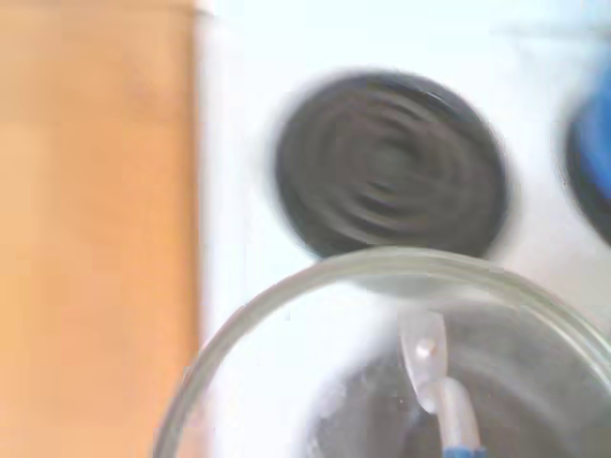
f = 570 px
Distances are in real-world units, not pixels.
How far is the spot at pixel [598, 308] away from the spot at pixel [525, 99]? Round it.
~16 cm
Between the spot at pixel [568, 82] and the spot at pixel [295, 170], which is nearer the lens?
the spot at pixel [295, 170]
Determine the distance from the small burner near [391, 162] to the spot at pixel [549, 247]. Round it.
~12 cm
